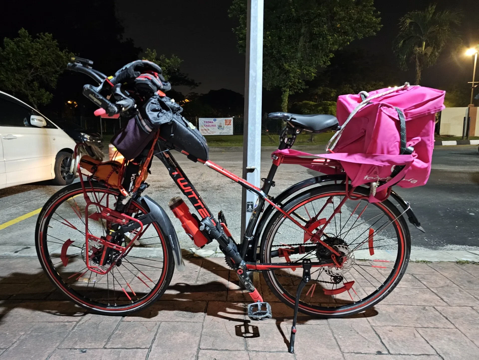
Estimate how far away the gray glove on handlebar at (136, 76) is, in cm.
196.0
